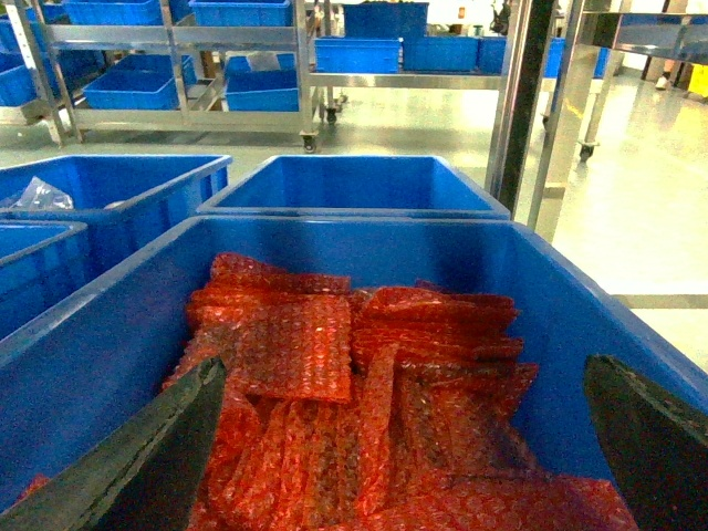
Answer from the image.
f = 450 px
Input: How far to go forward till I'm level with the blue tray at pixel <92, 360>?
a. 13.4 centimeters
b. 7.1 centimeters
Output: a
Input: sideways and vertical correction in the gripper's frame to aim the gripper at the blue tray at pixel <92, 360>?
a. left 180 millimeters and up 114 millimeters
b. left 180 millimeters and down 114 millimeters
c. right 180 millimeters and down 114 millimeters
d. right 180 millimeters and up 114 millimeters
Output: b
